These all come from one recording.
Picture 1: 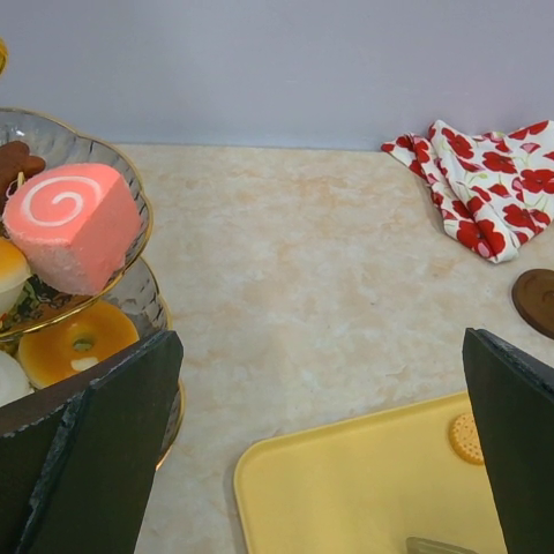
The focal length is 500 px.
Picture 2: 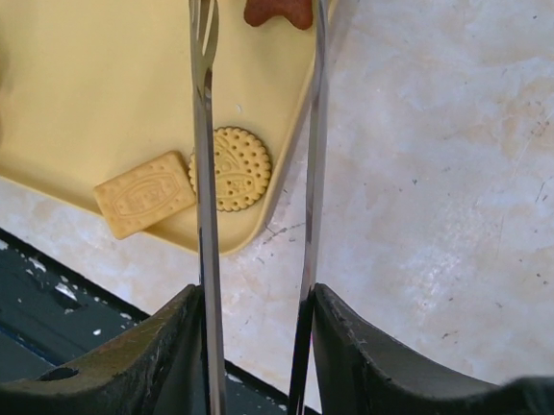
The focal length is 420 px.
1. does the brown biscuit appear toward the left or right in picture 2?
left
